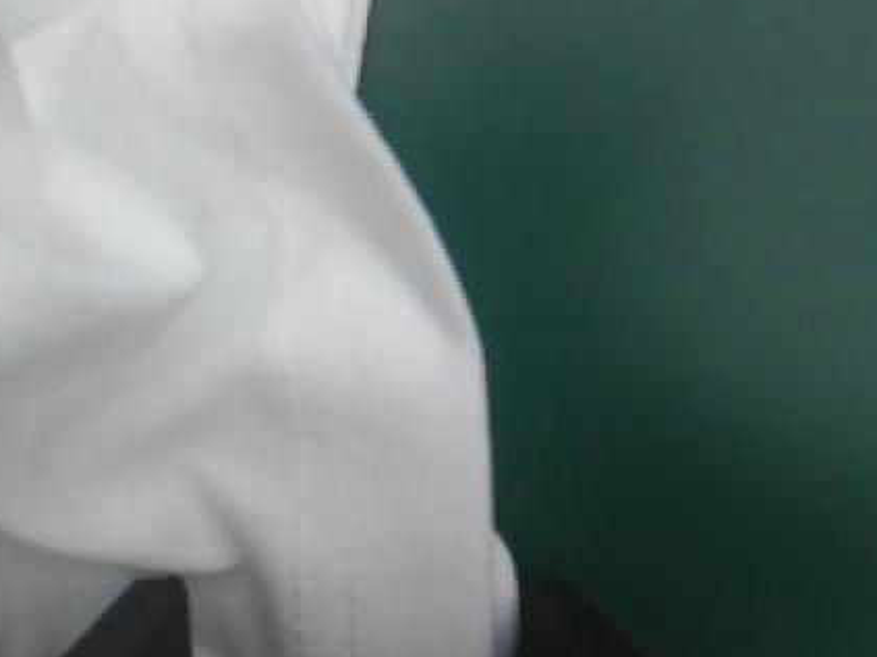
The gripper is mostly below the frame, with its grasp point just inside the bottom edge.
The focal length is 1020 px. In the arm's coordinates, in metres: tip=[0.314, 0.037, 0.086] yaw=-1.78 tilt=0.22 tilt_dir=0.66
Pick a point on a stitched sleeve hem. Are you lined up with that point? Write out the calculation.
Stitched sleeve hem: at (334, 556)
Where the gripper would land: (342, 651)
Gap right in the image ≈ -0.001 m
Gap up in the image ≈ 0.013 m
Image right, in the arm's axes = (cos(yaw), sin(yaw)) = (cos(-1.78), sin(-1.78)) = (-0.208, -0.978)
Image up, in the arm's axes = (-sin(yaw), cos(yaw)) = (0.978, -0.208)
Move = gap right · image right + gap up · image up = -0.001 · (-0.208, -0.978) + 0.013 · (0.978, -0.208) = (0.013, -0.002) m
Goal = tip + move = (0.314, 0.037) + (0.013, -0.002) = (0.327, 0.035) m
Length of the move = √(0.013² + (-0.002)²) = 0.013 m
Lined up (within 0.02 m)? 0.013 < 0.02, so yes
